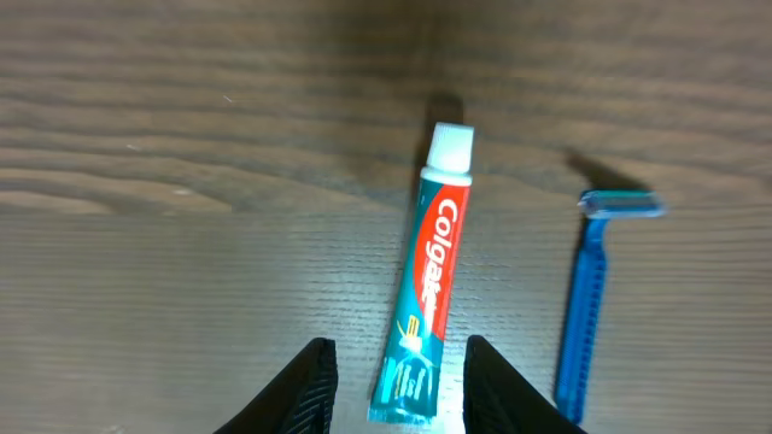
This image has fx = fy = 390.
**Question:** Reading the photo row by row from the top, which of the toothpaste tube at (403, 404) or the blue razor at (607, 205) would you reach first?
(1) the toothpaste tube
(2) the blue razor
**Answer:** 2

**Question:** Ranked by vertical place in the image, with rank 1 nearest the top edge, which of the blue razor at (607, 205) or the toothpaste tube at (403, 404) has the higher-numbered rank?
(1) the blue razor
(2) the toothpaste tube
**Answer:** 2

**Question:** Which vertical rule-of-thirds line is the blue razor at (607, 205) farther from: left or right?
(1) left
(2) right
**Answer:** 1

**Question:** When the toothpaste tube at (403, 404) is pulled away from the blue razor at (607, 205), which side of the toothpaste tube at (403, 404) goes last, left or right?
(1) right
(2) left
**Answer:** 1

